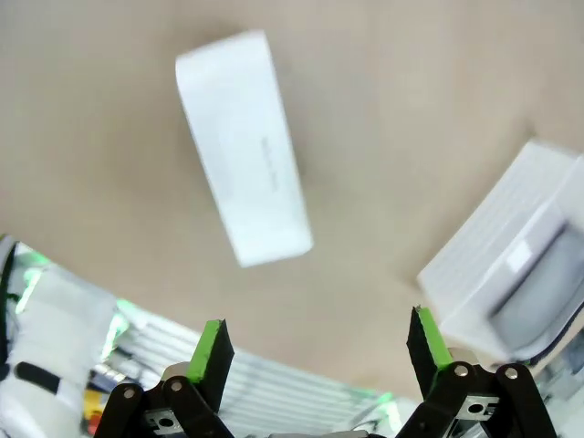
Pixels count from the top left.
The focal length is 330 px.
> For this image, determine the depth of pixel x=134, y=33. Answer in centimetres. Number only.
18
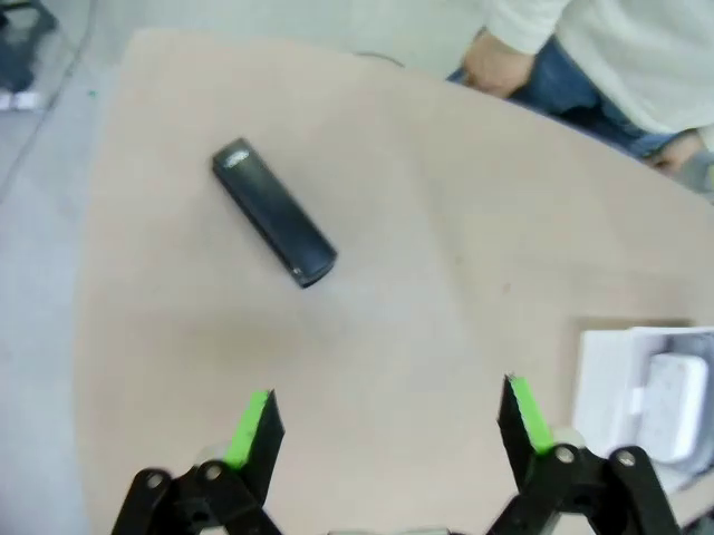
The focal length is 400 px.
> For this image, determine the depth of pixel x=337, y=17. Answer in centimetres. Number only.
113
